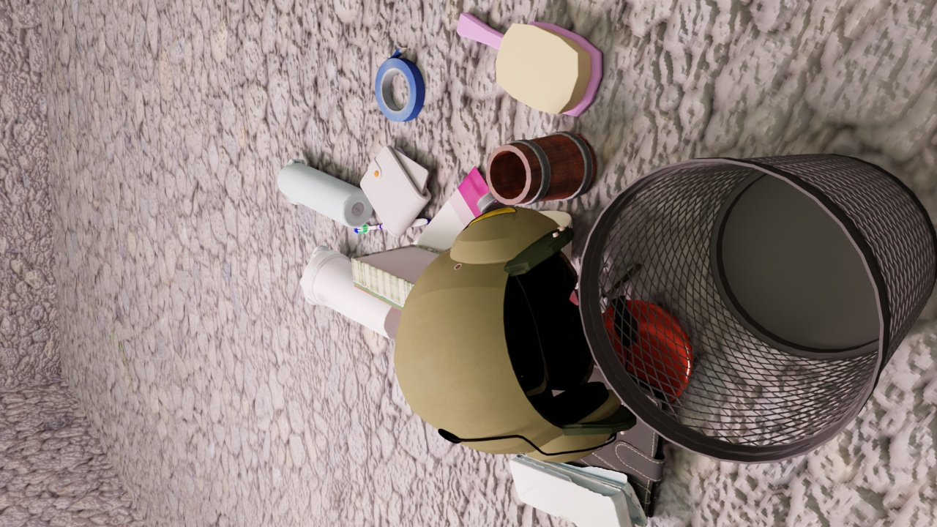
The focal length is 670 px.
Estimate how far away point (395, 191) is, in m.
0.98
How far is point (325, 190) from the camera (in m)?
1.10
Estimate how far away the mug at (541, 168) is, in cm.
78.0
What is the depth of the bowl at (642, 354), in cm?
75.8
